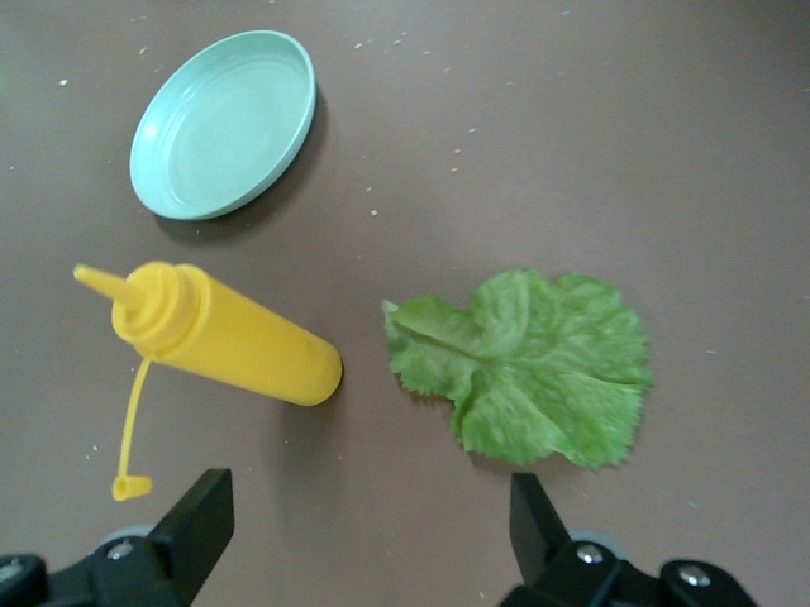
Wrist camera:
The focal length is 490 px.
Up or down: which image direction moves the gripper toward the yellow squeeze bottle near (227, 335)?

up

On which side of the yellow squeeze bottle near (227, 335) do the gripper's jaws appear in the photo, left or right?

right

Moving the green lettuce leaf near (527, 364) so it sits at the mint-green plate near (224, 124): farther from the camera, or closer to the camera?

farther

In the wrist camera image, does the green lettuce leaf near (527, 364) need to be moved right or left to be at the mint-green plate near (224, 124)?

left

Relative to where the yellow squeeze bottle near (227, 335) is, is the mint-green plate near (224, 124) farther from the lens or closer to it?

farther

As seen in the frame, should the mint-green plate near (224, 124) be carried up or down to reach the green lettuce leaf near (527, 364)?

down

